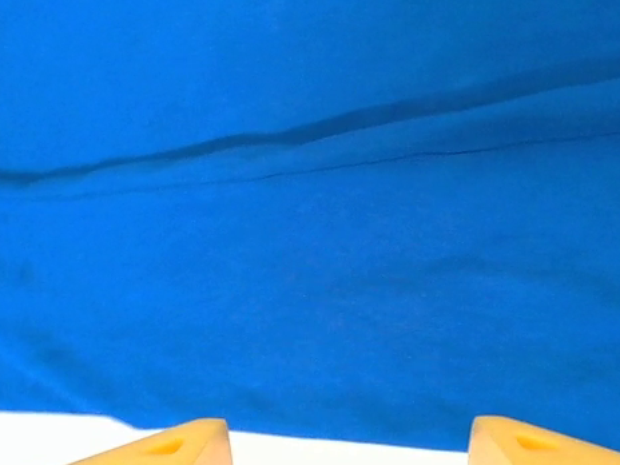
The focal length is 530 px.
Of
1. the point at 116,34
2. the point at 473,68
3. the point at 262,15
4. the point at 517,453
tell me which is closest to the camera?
the point at 517,453

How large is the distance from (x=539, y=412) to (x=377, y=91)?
0.407 ft

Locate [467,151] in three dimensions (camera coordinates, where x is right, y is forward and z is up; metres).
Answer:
(0.054, 0.179, 0.028)

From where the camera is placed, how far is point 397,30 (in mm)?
189

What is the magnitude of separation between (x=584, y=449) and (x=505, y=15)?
0.148 m

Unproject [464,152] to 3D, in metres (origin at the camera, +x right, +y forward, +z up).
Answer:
(0.053, 0.179, 0.027)

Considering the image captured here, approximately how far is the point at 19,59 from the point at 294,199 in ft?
0.554

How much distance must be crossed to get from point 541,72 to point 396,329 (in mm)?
100

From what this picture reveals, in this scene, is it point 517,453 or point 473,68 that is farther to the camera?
point 473,68

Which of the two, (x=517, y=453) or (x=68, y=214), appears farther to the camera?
(x=68, y=214)

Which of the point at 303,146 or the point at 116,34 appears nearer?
the point at 303,146

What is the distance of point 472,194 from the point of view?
0.178 metres

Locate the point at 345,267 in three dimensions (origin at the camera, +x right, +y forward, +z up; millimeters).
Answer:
(13, 196, -13)

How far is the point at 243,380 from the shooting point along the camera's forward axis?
0.212 metres

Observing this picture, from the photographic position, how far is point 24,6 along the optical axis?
0.876 feet

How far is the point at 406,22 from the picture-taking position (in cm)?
18.8

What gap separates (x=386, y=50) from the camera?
19.0 cm

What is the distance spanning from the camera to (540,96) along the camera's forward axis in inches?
6.64

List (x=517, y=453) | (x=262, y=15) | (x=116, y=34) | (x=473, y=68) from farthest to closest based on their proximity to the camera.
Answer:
(x=116, y=34) > (x=262, y=15) > (x=473, y=68) > (x=517, y=453)

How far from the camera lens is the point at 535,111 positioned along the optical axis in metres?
0.169

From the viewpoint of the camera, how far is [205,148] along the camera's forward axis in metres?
0.223

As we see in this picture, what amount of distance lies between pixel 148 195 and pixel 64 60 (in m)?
0.083

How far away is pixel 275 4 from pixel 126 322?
150 mm
